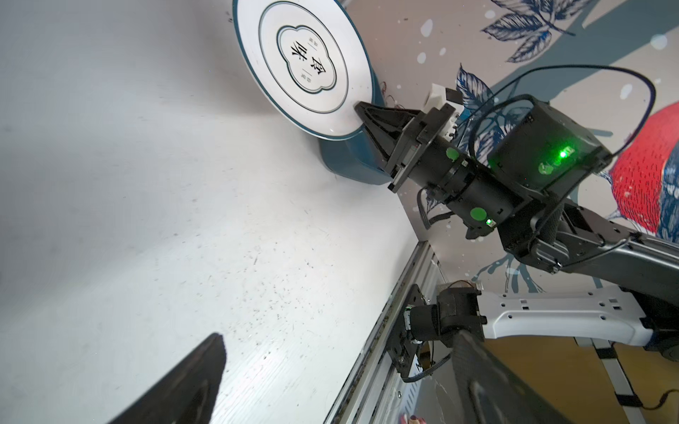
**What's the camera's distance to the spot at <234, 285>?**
roughly 27.0 centimeters

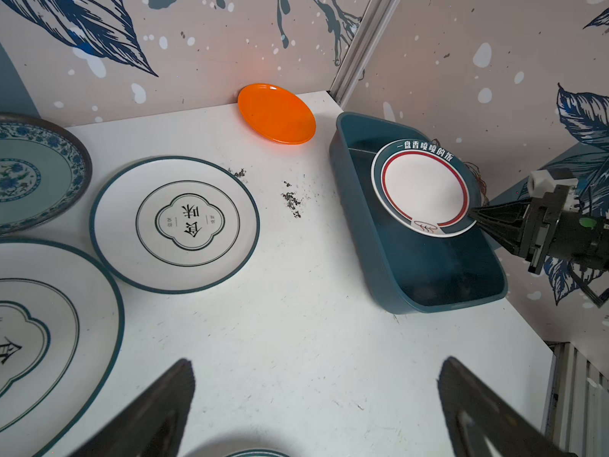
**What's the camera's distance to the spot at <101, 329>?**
roughly 25.2 centimeters

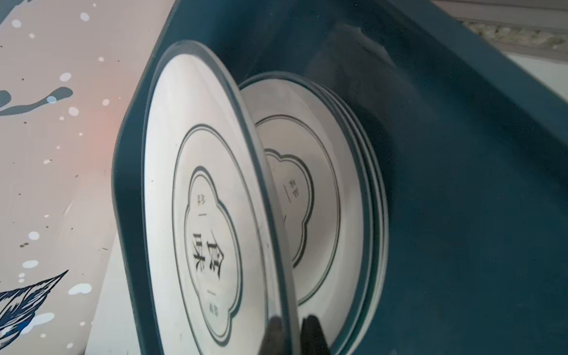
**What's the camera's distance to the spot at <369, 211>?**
roughly 15.7 centimeters

